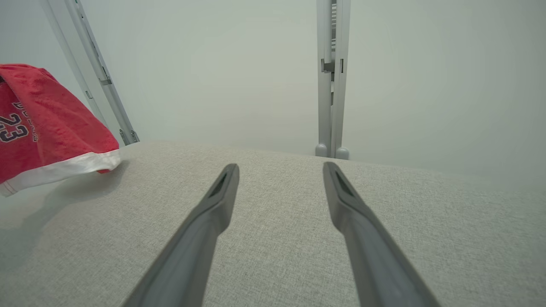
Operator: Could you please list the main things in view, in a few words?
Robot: A jersey, gripper fingers, a pale surface, white panels and metal posts.
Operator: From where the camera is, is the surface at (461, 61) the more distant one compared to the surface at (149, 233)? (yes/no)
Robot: yes
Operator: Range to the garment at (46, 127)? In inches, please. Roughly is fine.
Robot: 12 in
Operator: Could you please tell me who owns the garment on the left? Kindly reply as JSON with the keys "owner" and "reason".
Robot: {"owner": null, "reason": "I can't tell from the photo who owns the garment."}
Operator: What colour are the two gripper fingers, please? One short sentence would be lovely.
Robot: The two gripper fingers are grey.
